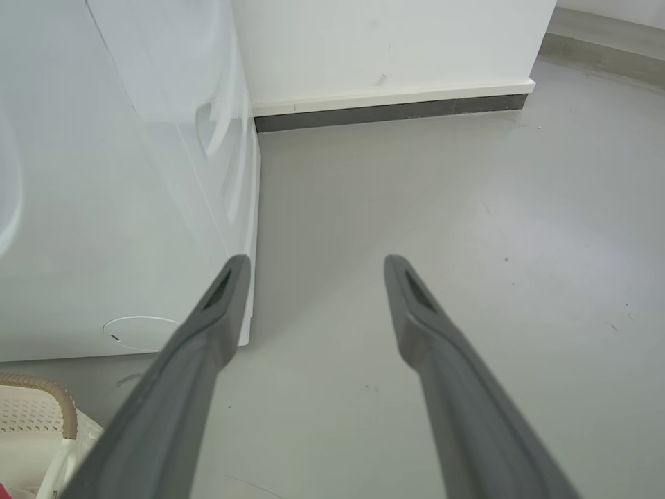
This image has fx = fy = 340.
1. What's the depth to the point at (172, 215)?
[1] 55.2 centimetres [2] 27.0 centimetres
2
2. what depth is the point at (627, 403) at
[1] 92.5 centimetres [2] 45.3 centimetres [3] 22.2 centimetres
2
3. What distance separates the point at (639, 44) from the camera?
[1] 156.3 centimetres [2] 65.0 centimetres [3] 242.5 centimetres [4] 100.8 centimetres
4
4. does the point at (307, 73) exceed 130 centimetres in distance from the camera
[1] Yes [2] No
2
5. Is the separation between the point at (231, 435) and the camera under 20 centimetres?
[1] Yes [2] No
2
